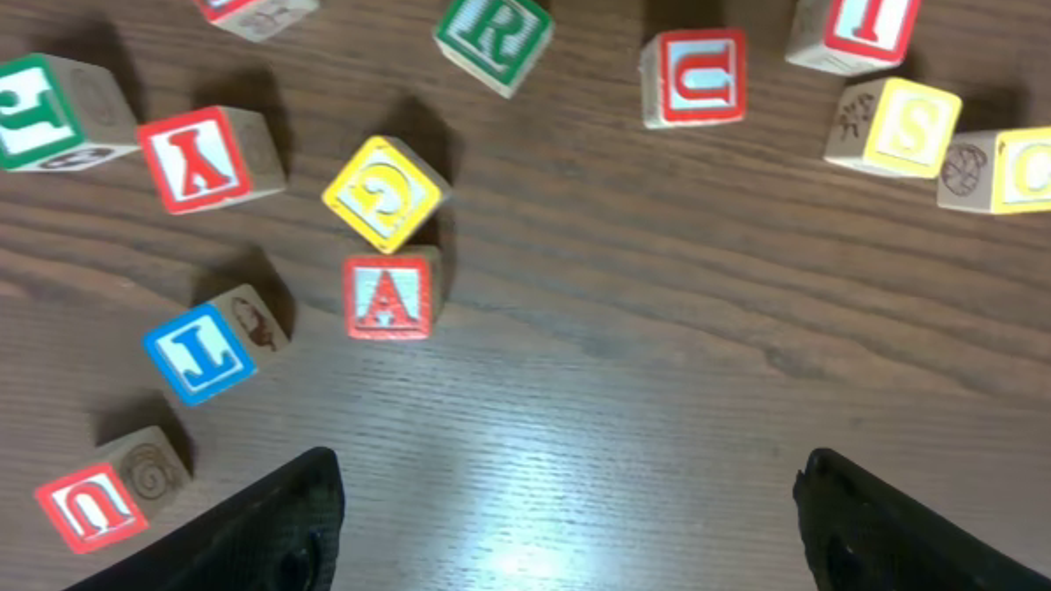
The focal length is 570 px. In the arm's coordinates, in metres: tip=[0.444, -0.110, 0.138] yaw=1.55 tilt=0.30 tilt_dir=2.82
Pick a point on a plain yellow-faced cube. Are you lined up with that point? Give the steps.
Plain yellow-faced cube: pixel (897, 113)
Going straight down, the gripper lands at: (533, 301)
Error right in the picture ≈ 0.127 m
Error up in the picture ≈ 0.074 m
Picture right, in the arm's axes = (cos(yaw), sin(yaw)) = (cos(1.55), sin(1.55)) = (0.021, 1.000)
Picture up, in the arm's axes = (-sin(yaw), cos(yaw)) = (-1.000, 0.021)
Move = error right · picture right + error up · picture up = 0.127 · (0.021, 1.000) + 0.074 · (-1.000, 0.021) = (-0.071, 0.129) m
Goal = tip + move = (0.444, -0.110) + (-0.071, 0.129) = (0.373, 0.019) m
Distance to move = √((-0.071)² + 0.129²) = 0.147 m
Lined up (within 0.02 m)? 0.147 ≥ 0.02, so no
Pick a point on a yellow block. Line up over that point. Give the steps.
Yellow block: pixel (384, 194)
Going straight down, the gripper lands at: (533, 301)
Error right in the picture ≈ -0.052 m
Error up in the picture ≈ 0.044 m
Picture right, in the arm's axes = (cos(yaw), sin(yaw)) = (cos(1.55), sin(1.55)) = (0.021, 1.000)
Picture up, in the arm's axes = (-sin(yaw), cos(yaw)) = (-1.000, 0.021)
Move = error right · picture right + error up · picture up = -0.052 · (0.021, 1.000) + 0.044 · (-1.000, 0.021) = (-0.045, -0.051) m
Goal = tip + move = (0.444, -0.110) + (-0.045, -0.051) = (0.399, -0.161) m
Distance to move = √((-0.045)² + (-0.051)²) = 0.068 m
Lined up already (within 0.02 m)? 0.068 ≥ 0.02, so no
